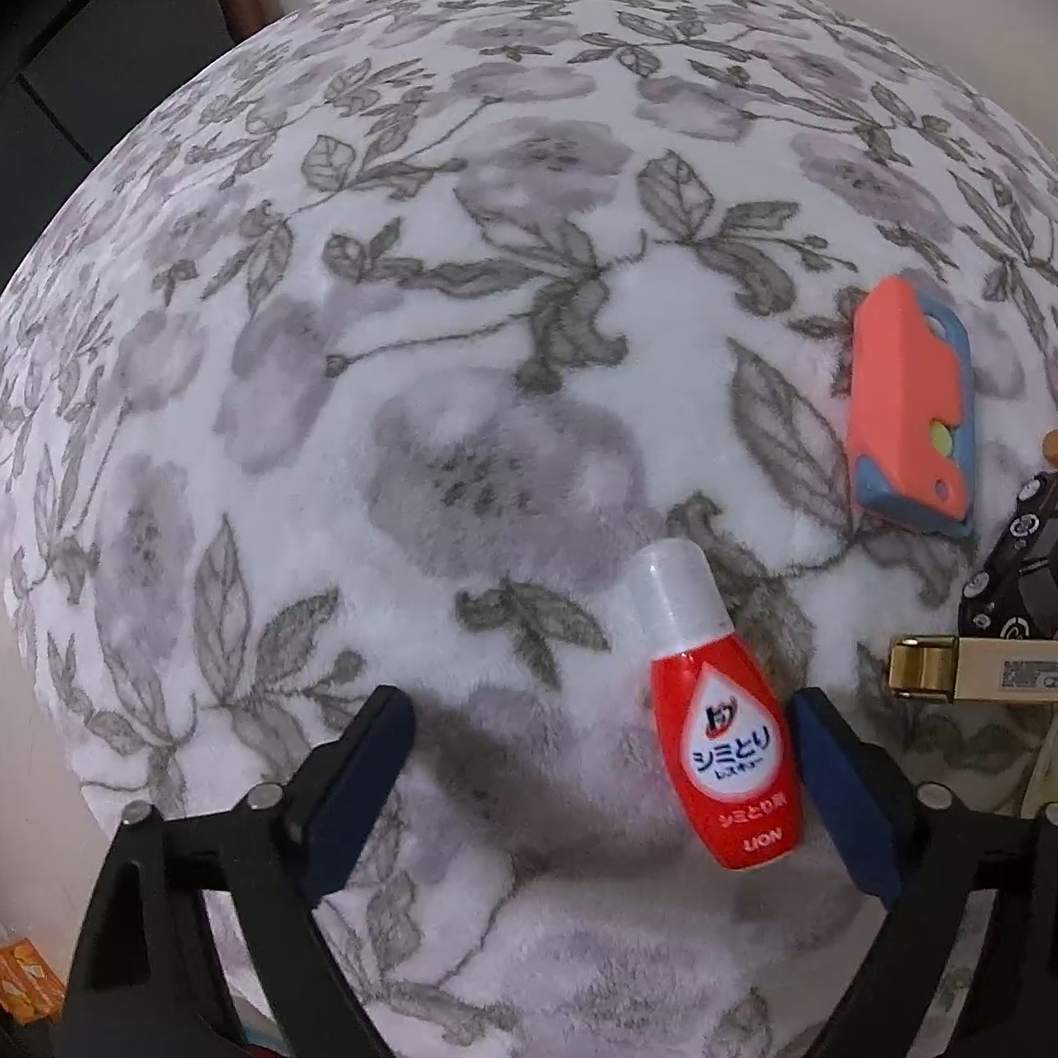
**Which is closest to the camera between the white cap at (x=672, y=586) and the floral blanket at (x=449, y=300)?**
The nearer one is the white cap.

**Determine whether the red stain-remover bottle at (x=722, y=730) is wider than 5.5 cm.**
no

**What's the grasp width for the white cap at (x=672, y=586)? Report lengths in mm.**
It's about 18 mm across.

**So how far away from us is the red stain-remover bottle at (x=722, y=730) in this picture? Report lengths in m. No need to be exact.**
The depth is 0.10 m.

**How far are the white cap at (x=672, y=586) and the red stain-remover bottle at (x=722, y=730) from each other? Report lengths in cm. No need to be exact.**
Just about 3 cm.

